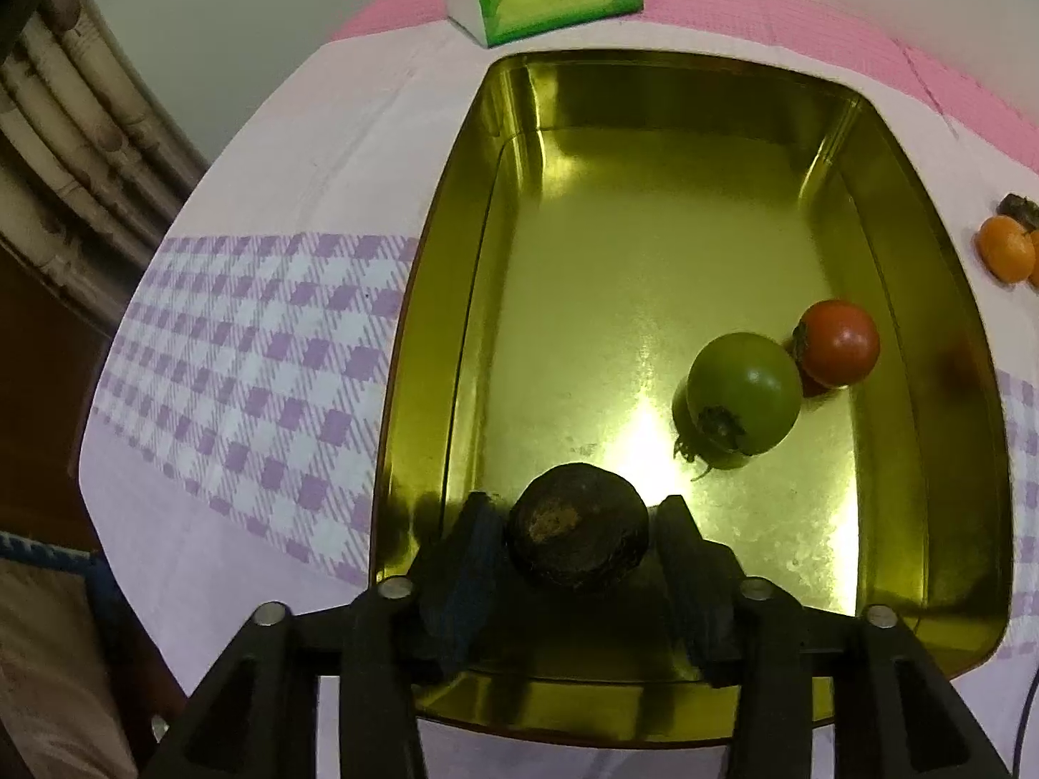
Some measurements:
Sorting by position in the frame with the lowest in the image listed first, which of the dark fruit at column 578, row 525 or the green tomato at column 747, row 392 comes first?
The dark fruit.

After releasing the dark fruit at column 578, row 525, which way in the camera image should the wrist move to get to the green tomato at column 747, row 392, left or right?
Right.

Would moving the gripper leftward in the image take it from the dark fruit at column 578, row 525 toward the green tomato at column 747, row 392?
No.

